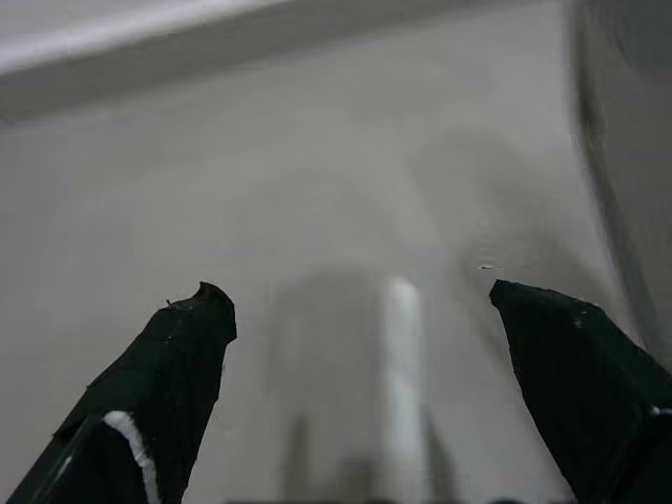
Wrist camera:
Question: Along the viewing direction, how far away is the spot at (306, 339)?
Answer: Roughly 248 mm.

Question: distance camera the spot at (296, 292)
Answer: Roughly 270 mm.

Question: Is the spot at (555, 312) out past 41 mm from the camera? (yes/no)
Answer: Yes.

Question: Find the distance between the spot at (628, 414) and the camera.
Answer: Roughly 61 mm.

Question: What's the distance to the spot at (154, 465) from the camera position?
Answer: Roughly 64 mm.

